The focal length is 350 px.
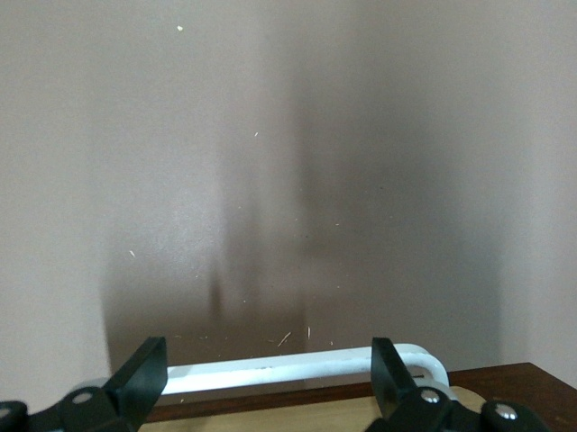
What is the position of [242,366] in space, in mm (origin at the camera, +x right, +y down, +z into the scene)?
(-23, 69, 163)

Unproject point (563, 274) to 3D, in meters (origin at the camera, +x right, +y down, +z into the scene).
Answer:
(0.263, 0.053, 0.335)

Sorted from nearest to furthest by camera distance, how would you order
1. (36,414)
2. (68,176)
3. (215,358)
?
(36,414), (68,176), (215,358)

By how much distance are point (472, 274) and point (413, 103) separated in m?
0.167

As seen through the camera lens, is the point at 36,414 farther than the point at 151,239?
No

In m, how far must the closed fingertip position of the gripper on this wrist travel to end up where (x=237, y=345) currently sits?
0.157

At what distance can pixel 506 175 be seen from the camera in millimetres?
320

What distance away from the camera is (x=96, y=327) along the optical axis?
0.295 meters

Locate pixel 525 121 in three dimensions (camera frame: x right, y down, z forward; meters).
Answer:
(0.214, -0.090, 0.318)

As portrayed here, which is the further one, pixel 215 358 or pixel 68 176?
pixel 215 358

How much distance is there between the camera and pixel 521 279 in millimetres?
331

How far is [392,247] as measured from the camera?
31.6 cm

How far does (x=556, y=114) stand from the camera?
32.0cm

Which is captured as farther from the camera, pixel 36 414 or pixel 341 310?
pixel 341 310

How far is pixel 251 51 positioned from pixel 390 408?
274 millimetres

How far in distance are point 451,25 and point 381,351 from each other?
0.974 feet

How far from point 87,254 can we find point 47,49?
165mm

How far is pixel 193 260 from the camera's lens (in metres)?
0.299

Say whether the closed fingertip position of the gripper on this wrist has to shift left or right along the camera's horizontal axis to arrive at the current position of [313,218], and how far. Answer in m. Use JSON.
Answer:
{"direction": "right", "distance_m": 0.030}

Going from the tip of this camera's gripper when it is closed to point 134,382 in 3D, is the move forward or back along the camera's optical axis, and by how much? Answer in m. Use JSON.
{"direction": "back", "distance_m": 0.042}

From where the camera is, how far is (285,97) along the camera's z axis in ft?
0.966

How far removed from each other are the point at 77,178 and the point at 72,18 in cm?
12.5

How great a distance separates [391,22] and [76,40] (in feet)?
0.850

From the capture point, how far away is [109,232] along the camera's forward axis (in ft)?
0.950

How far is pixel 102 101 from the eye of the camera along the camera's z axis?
28.0cm

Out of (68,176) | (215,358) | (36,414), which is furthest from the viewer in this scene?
(215,358)

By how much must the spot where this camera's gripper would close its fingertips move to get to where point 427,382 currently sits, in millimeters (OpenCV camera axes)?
(75, 15, 0)
